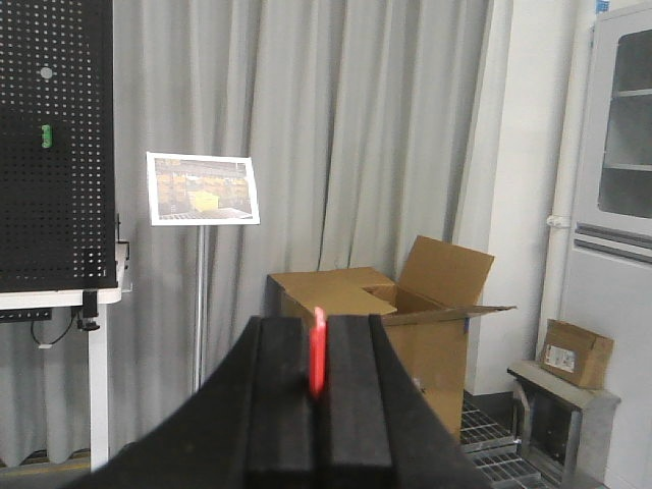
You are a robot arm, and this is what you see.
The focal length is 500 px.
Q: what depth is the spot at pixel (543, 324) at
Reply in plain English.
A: The spot at pixel (543, 324) has a depth from the camera of 219.1 cm.
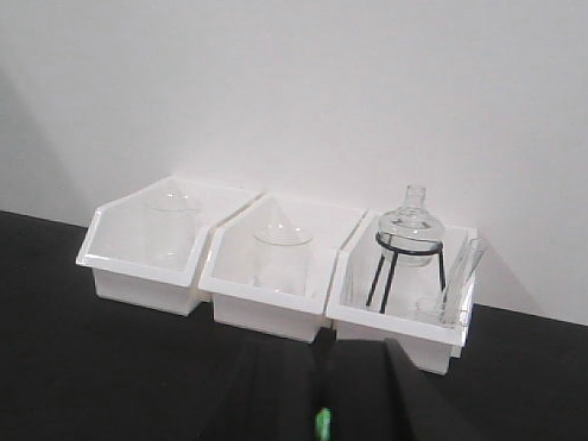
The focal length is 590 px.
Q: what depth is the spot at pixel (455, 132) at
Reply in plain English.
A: The spot at pixel (455, 132) has a depth from the camera of 77.4 cm.
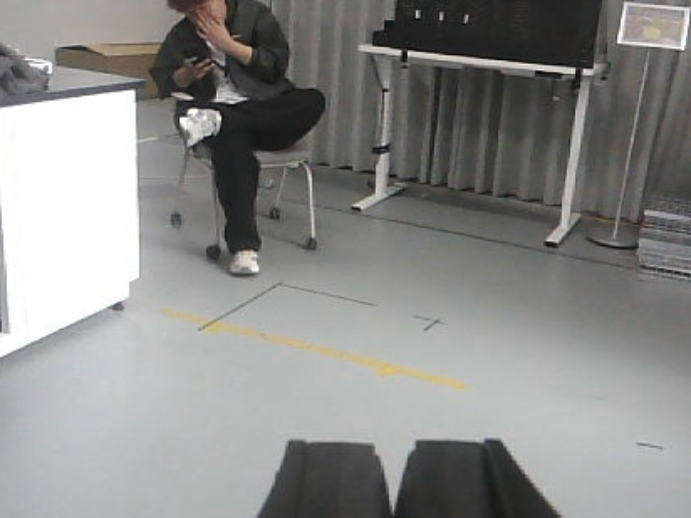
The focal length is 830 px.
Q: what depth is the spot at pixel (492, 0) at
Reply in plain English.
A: The spot at pixel (492, 0) has a depth from the camera of 378.1 cm.
